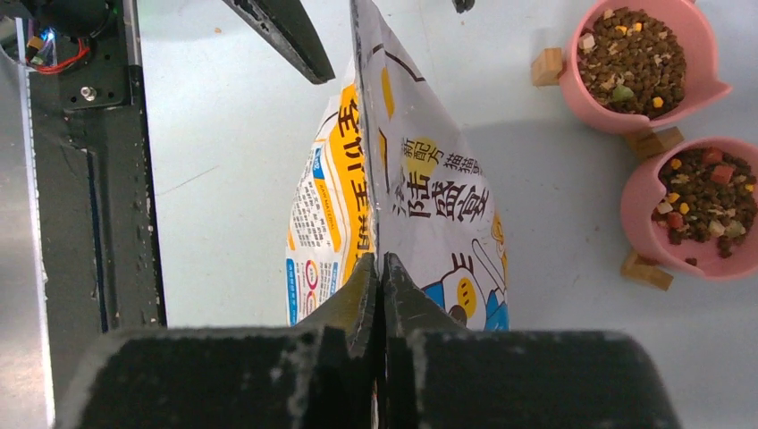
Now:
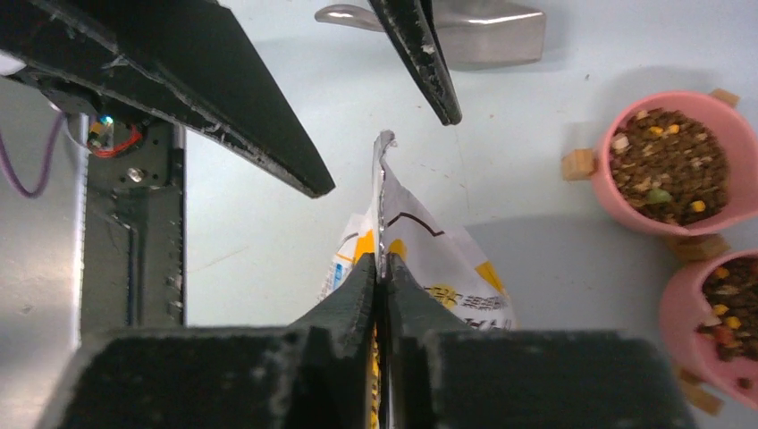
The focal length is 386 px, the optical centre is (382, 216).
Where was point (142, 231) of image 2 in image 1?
[101, 154]
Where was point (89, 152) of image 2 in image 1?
[30, 70]
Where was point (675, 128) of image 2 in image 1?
[638, 26]
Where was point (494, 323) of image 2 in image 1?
[473, 190]
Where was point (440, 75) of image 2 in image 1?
moved
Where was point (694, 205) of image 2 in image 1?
[654, 101]
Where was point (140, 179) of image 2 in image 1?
[94, 98]
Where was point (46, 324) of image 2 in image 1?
[3, 257]
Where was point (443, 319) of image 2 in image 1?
on the gripper
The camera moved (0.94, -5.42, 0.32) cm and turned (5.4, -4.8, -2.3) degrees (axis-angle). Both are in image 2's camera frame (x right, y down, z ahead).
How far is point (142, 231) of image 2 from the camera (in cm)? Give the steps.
Match in image 1: (101, 154)
Lens distortion: small
With the camera's turn undone = (101, 154) rotated by (-5.4, 4.8, 2.3) degrees = (152, 183)
Disparity in y = 183 - 231 = -48 px
Pixels from centre = 183 - 216 = -33 px
Depth = (focal length × move down - pixels from centre × move ahead) / disparity = (386 × (-5.42) - (-33) × 0.32) / (-48) = (-2092.12 - (-10.56)) / (-48) = -2081.56 / (-48) = 43.4 cm
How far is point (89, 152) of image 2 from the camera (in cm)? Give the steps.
Match in image 1: (30, 70)
Lens distortion: small
With the camera's turn undone = (30, 70) rotated by (-5.4, 4.8, 2.3) degrees = (99, 106)
Disparity in y = 106 - 152 = -46 px
Pixels from centre = 106 - 216 = -110 px
Depth = (focal length × move down - pixels from centre × move ahead) / disparity = (386 × (-5.42) - (-110) × 0.32) / (-46) = (-2092.12 - (-35.2)) / (-46) = -2056.92 / (-46) = 44.7 cm
